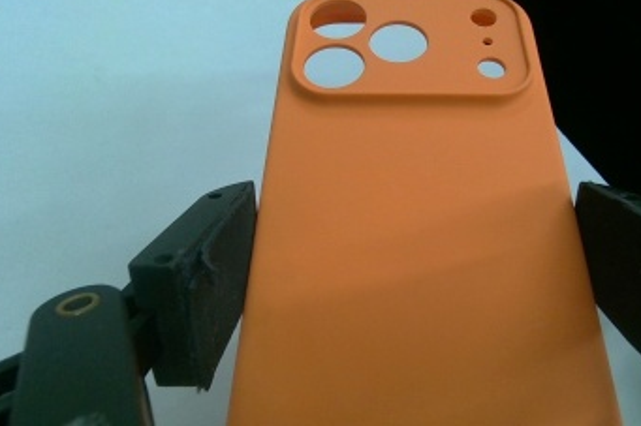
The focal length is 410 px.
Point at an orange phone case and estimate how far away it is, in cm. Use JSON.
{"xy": [420, 323], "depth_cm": 7.5}
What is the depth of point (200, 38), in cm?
23.7
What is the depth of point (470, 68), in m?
0.100
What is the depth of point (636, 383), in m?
0.264
